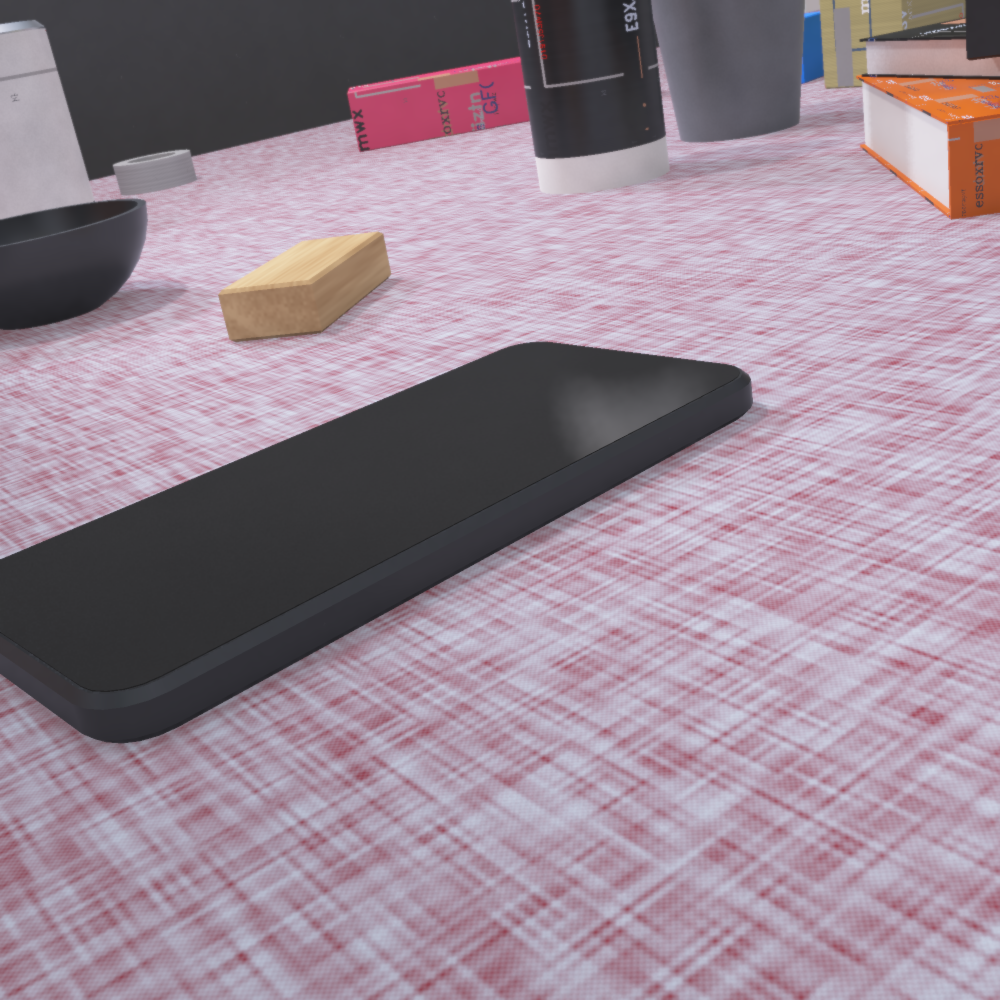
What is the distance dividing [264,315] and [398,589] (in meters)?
0.200

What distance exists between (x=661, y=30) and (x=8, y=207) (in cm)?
36.4

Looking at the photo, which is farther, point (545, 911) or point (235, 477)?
point (235, 477)

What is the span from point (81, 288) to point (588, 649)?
1.071ft

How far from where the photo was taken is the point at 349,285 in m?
0.392

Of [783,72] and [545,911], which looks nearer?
[545,911]

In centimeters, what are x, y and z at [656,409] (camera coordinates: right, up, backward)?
(3.0, 1.7, -23.6)

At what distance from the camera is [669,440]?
0.758 feet

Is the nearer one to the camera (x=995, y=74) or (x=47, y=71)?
(x=995, y=74)

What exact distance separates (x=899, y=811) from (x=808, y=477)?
0.092 m

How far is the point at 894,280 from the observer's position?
0.321 m

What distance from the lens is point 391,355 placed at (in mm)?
335

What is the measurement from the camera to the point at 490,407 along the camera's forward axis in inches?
9.98

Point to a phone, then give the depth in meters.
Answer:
(335, 529), 0.207 meters

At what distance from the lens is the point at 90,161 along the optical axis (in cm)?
111.8

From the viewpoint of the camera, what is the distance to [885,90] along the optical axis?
448 mm

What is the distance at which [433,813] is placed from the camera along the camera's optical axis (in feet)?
0.475

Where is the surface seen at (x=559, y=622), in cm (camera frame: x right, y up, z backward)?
(0.9, -1.8, -18.2)
